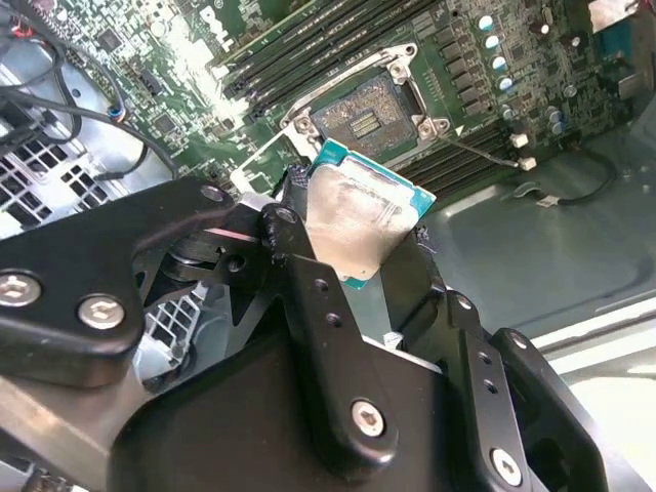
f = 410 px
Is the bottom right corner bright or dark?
Very bright, washed out
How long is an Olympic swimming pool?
50 metres
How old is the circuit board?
The photo can't show how old the circuit board is.
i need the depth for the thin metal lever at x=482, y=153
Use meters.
0.292
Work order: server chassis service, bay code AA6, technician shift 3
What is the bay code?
The bay code is AA6.
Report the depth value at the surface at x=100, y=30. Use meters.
0.252
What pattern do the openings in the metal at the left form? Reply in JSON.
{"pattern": "grid"}
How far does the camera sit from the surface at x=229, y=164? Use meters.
0.304
